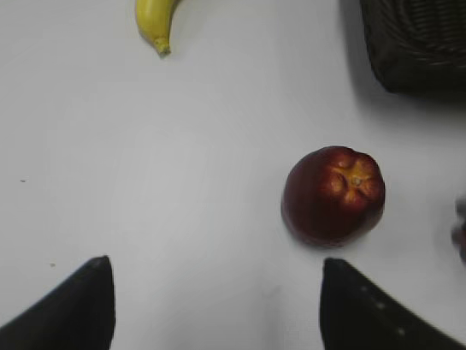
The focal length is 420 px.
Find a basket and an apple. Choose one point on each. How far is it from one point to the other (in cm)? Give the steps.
Basket: pixel (398, 15), depth ~ 29.1 cm
Apple: pixel (333, 201), depth ~ 28.3 cm
Difference in the image plane ~ 13.5 cm
Depth difference = 29.1 - 28.3 = 0.8 cm
Total distance = sqrt(difference in the image plane**2 + depth difference**2) = sqrt(13.5**2 + 0.8**2) = 13.5 cm
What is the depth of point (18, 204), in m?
0.351
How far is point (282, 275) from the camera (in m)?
0.342
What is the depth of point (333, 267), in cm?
11.0
